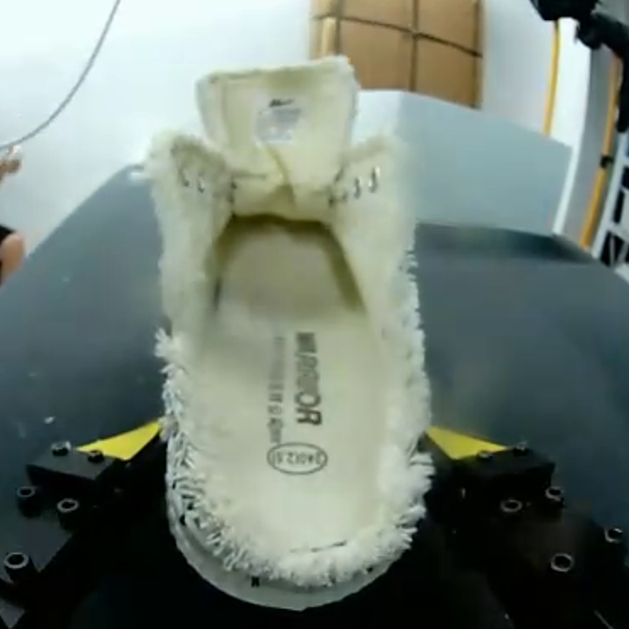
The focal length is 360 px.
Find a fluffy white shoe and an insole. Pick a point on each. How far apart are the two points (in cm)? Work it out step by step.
Fluffy white shoe: pixel (194, 343), depth ≈ 11.0 cm
Insole: pixel (297, 385), depth ≈ 12.3 cm
Difference in the image plane ≈ 3.6 cm
Depth difference = 12.3 − 11.0 = 1.3 cm
Total distance = √(difference in the image plane² + depth difference²) = √(3.6² + 1.3²) = 3.8 cm
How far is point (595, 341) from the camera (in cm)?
19.8
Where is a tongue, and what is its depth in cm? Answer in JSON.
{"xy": [275, 114], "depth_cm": 15.5}
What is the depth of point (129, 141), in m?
1.303
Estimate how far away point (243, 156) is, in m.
0.159
